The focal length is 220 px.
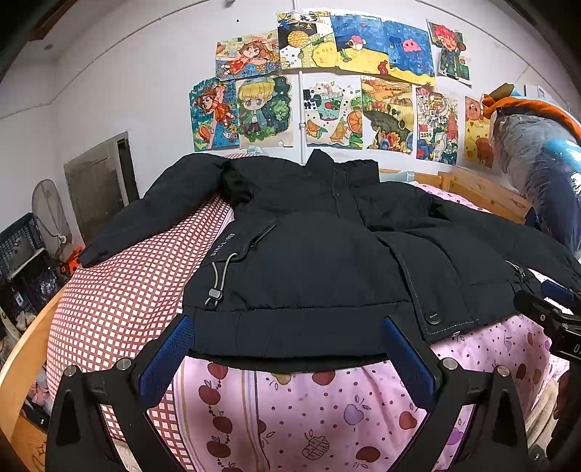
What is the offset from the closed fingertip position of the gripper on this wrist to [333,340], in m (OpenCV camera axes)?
(0.034, 0.031, 0.025)

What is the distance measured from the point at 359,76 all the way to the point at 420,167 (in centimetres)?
52.6

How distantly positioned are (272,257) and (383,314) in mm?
108

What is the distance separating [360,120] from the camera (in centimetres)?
84.8

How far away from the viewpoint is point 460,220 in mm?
368

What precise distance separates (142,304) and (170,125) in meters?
1.11

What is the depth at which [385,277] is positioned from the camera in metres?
0.18

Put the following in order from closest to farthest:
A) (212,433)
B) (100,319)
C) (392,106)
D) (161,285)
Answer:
(212,433), (100,319), (161,285), (392,106)

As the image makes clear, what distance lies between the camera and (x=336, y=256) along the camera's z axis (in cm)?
19.9

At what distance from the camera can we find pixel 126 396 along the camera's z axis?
0.05 metres

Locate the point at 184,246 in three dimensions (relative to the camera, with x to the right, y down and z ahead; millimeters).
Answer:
(-155, -7, 315)

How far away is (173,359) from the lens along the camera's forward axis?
83mm

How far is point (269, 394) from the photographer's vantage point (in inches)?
6.02

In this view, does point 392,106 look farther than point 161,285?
Yes

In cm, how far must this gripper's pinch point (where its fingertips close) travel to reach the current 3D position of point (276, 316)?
4.4

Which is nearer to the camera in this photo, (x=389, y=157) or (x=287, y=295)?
(x=287, y=295)

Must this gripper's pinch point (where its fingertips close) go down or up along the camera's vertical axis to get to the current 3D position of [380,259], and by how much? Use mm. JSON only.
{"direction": "up", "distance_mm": 27}

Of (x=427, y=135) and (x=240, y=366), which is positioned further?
(x=427, y=135)

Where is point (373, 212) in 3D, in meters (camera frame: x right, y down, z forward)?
(0.180, -0.080, 0.440)

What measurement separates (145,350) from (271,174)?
51.9 cm

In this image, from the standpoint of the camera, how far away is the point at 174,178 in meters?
0.38

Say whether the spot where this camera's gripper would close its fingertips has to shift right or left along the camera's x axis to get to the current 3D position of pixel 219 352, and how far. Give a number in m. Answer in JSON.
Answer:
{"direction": "left", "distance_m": 0.054}

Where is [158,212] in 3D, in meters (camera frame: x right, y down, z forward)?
(-0.219, -0.067, 0.335)

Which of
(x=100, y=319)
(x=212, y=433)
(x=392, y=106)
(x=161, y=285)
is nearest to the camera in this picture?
(x=212, y=433)

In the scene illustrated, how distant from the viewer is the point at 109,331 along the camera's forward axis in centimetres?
17.9

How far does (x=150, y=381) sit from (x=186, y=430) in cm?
12.2

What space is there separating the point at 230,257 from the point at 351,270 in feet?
0.37
